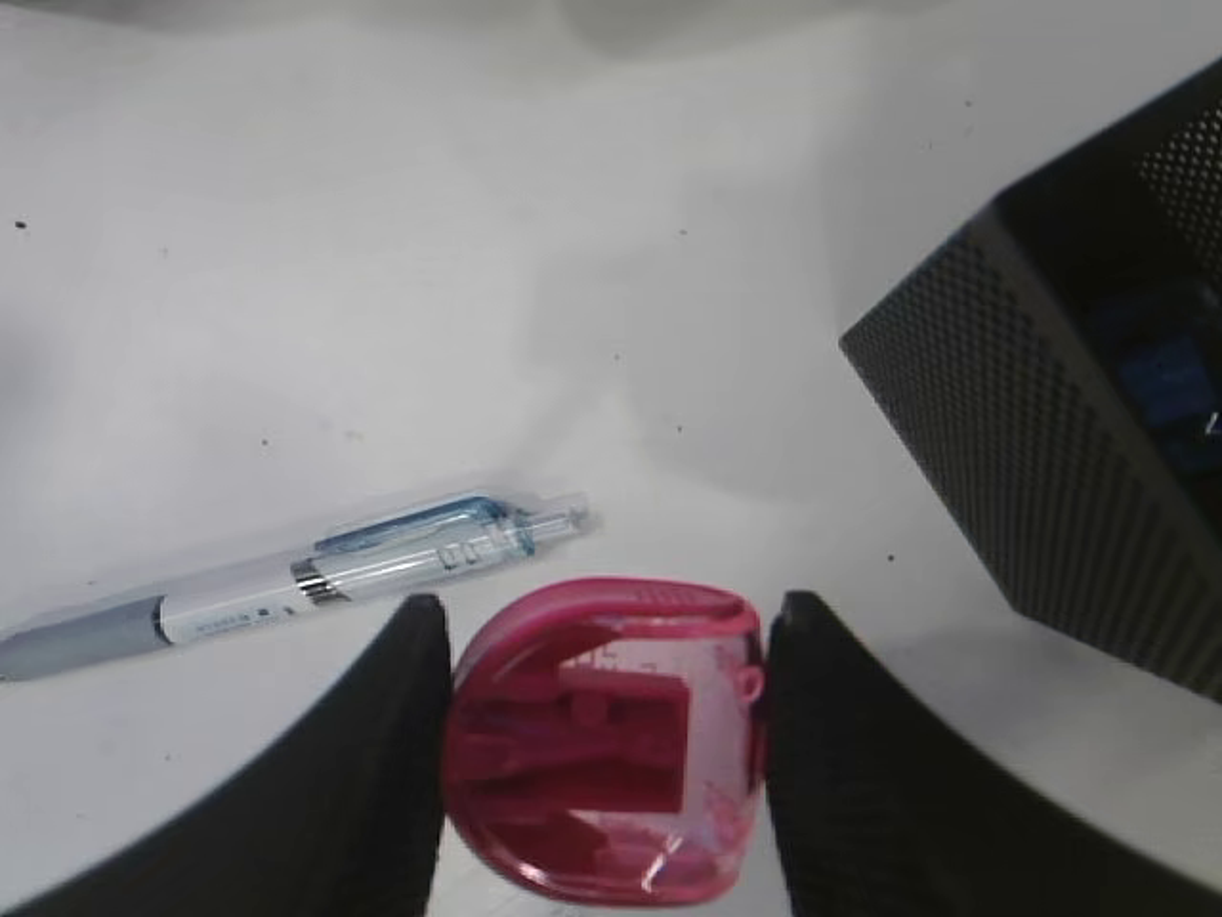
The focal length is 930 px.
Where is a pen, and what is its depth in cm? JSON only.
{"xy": [461, 535], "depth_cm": 20.5}
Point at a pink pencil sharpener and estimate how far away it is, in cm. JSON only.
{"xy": [604, 768], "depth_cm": 11.3}
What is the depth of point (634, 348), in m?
0.213
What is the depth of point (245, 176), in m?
0.225
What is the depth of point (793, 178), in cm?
21.1
